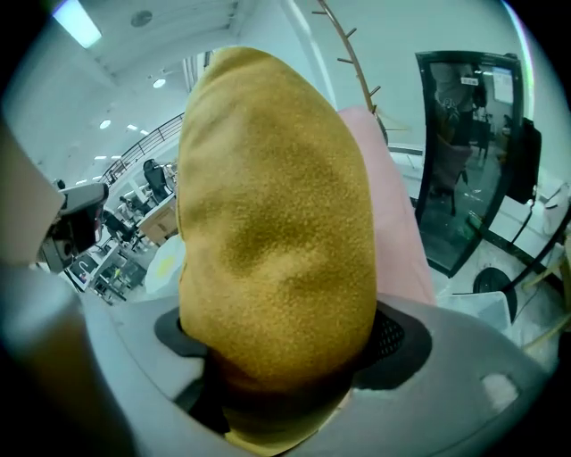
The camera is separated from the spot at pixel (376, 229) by 0.252m.
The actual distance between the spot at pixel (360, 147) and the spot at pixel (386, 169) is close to 0.087m.
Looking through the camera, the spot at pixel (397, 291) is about 0.184m away.
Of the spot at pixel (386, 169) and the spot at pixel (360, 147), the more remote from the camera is the spot at pixel (360, 147).
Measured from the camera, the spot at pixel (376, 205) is 0.258m away.
